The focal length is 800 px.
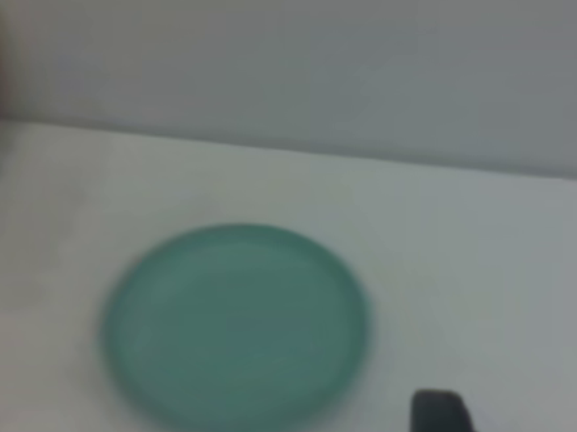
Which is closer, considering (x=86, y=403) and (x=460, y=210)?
(x=86, y=403)

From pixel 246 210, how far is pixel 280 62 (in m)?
0.133

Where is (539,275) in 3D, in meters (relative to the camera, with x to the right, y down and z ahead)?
(0.208, 0.049, 0.660)

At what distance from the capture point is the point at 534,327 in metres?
0.618

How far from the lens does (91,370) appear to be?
23.07 inches

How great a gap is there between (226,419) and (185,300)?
115 millimetres

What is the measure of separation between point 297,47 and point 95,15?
173mm

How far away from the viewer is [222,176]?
2.456 feet

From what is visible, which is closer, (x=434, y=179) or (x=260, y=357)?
(x=260, y=357)

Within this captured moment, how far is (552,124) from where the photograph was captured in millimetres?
699

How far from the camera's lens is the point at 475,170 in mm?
758

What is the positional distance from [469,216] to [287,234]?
170 mm

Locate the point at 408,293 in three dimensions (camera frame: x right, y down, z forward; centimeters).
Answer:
(9.7, 6.3, 64.4)

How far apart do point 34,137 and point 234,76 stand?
0.710ft

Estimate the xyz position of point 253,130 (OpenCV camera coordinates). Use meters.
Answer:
(-0.033, -0.080, 0.753)

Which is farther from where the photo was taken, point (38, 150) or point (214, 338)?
point (38, 150)

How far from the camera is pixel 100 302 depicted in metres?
0.634

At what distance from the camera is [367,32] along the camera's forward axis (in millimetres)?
661

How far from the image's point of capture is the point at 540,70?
26.10 inches

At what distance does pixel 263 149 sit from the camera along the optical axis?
77.6 cm

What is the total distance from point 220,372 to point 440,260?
8.47 inches
